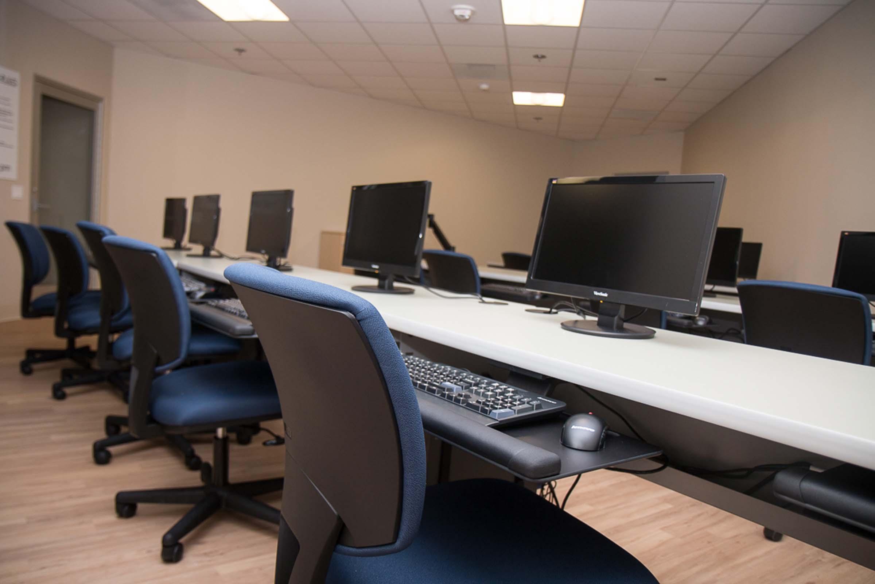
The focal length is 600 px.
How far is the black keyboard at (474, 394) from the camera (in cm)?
108.9
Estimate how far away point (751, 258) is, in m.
4.891
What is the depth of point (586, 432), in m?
0.954
